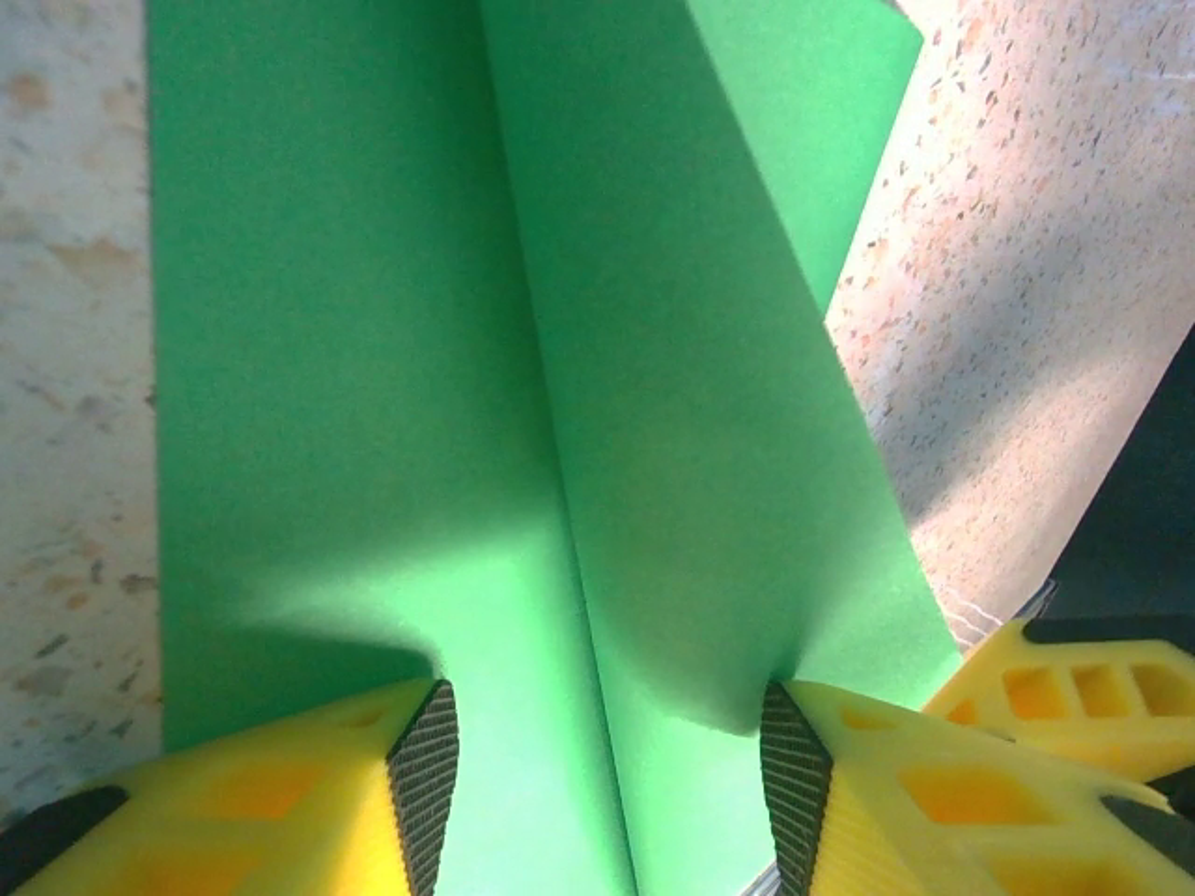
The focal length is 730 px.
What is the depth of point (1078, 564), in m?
0.60
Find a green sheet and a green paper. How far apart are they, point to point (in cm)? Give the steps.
Green sheet: at (417, 443), depth ≈ 7.3 cm
Green paper: at (366, 527), depth ≈ 7.4 cm
Offset across the image ≈ 1.0 cm
Depth offset = 7.4 - 7.3 = 0.1 cm
Straight-line distance = √(offset across the image² + depth offset²) = √(1.0² + 0.1²) = 1.0 cm
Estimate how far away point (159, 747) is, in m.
0.07
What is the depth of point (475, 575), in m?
0.09
